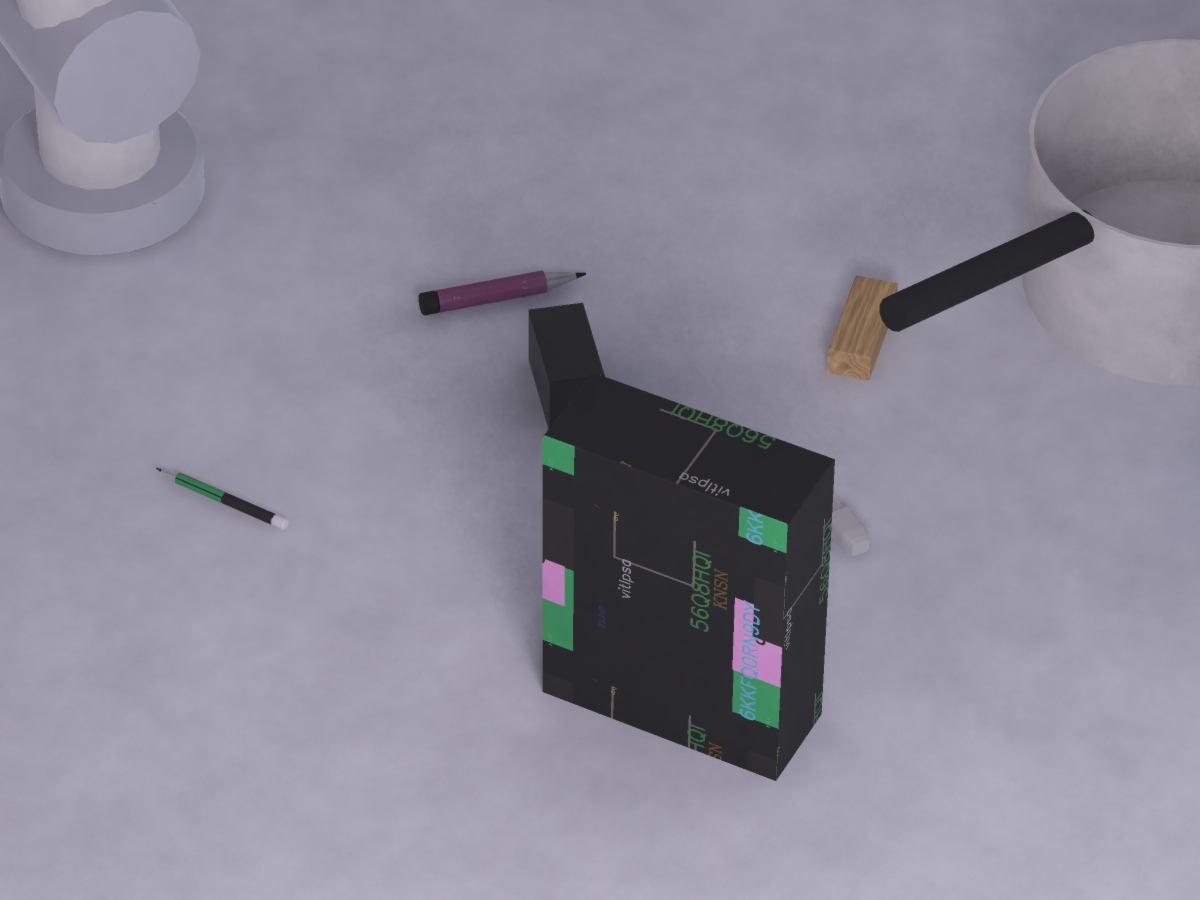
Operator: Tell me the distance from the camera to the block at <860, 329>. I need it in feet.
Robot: 10.8 ft
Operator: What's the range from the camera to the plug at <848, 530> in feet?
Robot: 10.4 ft
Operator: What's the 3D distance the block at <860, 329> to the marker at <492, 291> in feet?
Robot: 0.8 ft
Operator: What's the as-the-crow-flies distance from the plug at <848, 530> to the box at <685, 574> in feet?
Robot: 0.8 ft
